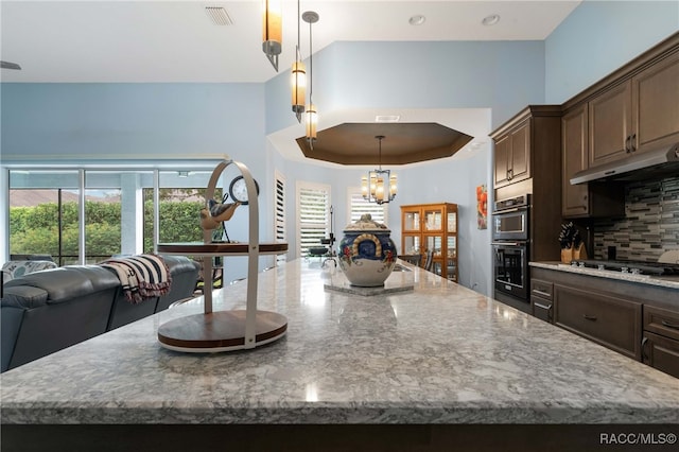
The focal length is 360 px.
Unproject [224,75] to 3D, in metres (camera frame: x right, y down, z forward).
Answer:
(-1.56, -2.03, 4.81)

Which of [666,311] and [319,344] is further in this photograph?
[666,311]

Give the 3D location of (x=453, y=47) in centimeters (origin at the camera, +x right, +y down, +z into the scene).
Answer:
(129, -202, 402)

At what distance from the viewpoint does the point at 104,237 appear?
5258mm

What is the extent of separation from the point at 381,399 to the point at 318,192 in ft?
22.1

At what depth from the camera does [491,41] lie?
3984 millimetres

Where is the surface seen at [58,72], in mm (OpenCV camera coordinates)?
(-3745, -2046, 4738)

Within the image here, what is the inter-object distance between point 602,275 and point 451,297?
159 cm

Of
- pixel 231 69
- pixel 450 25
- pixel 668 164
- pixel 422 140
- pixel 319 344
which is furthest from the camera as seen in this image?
pixel 422 140

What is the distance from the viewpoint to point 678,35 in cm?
201

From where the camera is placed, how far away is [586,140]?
112 inches

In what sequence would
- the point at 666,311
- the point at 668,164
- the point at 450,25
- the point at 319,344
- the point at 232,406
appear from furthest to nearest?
the point at 450,25
the point at 668,164
the point at 666,311
the point at 319,344
the point at 232,406

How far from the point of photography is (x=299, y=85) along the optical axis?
8.00 feet

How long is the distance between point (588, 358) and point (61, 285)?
2.24m

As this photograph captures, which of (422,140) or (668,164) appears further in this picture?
(422,140)

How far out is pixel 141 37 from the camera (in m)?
3.90

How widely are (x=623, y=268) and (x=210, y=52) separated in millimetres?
4483

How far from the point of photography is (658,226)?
8.23ft

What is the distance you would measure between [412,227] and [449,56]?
3501 mm

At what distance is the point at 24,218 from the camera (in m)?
5.37

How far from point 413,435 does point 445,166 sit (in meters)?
6.61

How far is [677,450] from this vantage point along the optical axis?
462mm

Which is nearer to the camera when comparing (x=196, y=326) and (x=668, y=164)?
(x=196, y=326)
